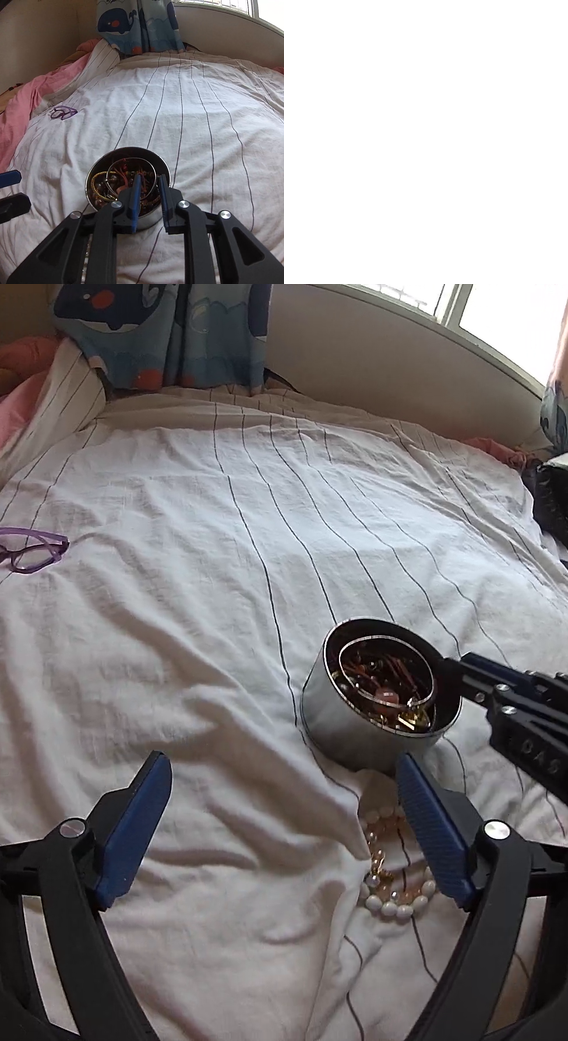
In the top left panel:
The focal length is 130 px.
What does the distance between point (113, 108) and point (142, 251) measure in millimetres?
300

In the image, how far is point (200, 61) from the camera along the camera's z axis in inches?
22.98

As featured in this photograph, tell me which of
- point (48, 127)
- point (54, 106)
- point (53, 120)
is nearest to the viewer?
point (48, 127)

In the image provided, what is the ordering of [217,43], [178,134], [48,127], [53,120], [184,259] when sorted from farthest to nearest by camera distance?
1. [217,43]
2. [53,120]
3. [48,127]
4. [178,134]
5. [184,259]

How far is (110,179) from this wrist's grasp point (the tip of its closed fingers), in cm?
6.2

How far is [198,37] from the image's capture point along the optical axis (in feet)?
2.105

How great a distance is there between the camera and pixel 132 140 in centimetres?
24.4

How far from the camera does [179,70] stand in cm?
52.6

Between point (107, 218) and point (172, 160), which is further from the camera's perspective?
point (172, 160)

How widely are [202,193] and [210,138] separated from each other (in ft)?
0.346

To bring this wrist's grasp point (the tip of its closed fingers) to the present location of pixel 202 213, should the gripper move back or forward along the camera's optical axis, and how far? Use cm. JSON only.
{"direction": "back", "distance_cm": 6.2}

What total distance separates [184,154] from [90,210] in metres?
0.160

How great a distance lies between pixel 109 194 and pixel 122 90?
1.173 ft

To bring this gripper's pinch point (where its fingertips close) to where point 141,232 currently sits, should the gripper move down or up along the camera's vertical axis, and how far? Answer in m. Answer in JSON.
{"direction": "down", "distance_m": 0.062}

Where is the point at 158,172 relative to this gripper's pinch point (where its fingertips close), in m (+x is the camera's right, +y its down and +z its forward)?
(0.010, -0.006, 0.025)

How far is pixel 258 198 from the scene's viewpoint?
0.364 feet

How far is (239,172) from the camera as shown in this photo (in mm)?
150

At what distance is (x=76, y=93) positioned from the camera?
483mm

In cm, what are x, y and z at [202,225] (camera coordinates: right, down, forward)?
(3.1, 4.3, 5.5)

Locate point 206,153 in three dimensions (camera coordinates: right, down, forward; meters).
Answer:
(0.101, 0.017, 0.195)

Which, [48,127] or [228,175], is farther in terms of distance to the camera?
[48,127]

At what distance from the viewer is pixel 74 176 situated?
0.588ft

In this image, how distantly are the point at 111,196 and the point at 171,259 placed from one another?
10.0 cm

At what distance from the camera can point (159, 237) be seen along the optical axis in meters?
0.115

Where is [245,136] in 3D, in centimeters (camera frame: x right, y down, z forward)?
(18.8, -1.2, 19.3)

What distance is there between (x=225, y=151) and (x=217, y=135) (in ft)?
0.132

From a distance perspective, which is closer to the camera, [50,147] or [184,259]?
[184,259]
